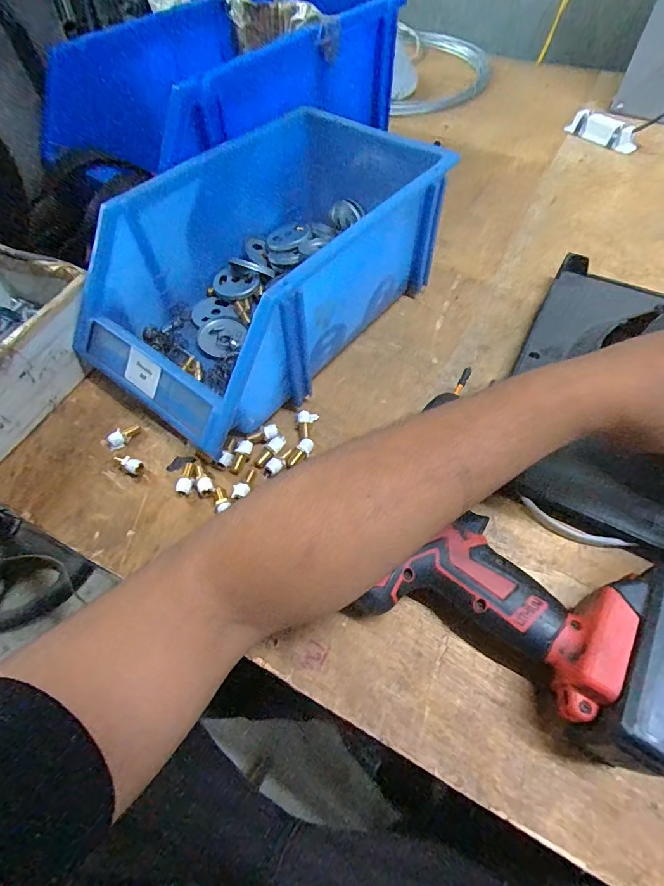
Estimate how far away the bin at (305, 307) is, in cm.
39.8
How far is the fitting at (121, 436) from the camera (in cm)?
36.9
